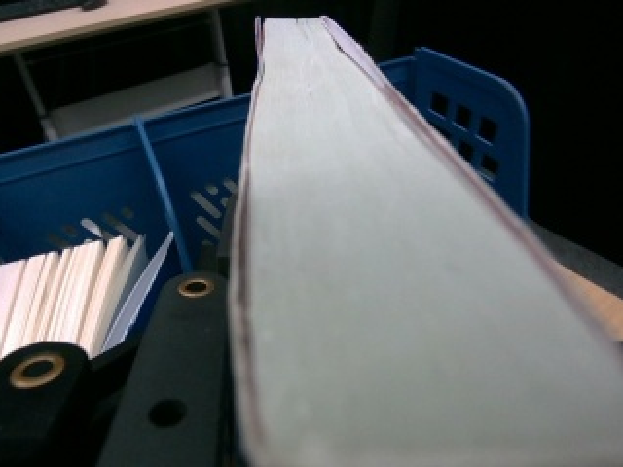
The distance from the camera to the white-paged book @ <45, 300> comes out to 148 mm.
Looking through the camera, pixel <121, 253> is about 167 mm away.
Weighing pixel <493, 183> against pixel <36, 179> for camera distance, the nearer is pixel <36, 179>.
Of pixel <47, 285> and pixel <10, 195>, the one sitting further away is pixel <10, 195>.
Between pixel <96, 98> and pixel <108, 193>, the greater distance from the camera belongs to pixel <96, 98>.
